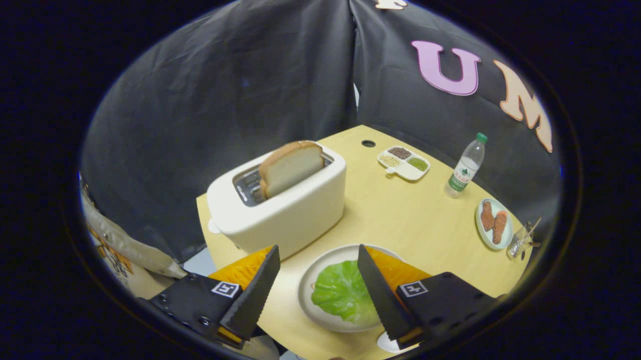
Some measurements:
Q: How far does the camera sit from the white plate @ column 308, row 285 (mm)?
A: Approximately 223 millimeters.
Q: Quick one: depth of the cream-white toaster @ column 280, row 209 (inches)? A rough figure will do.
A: Depth: 7 inches.
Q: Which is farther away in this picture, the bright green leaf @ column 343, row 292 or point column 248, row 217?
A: The bright green leaf @ column 343, row 292 lies farther out.
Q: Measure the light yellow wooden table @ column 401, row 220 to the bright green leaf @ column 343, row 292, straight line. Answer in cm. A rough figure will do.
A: Estimated: 23 centimeters.
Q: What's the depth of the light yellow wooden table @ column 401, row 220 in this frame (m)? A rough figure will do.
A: The light yellow wooden table @ column 401, row 220 sits about 0.35 meters away.
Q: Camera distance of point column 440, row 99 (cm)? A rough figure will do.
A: 43 centimeters or so.
